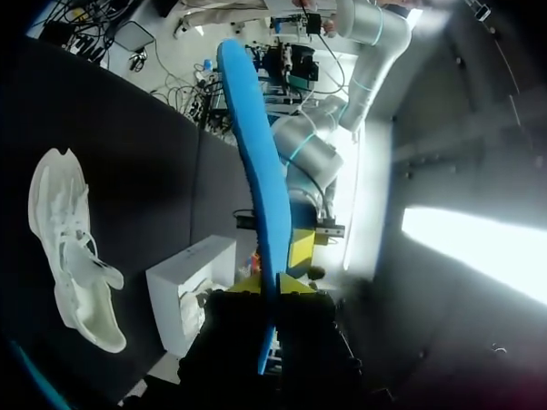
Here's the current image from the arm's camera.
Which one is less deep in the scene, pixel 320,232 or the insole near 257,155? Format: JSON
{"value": "insole near 257,155"}
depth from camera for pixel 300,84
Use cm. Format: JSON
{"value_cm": 199}
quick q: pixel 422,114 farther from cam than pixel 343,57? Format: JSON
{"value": false}
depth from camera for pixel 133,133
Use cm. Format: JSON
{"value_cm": 28}
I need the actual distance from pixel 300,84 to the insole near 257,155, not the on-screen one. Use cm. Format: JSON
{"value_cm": 240}
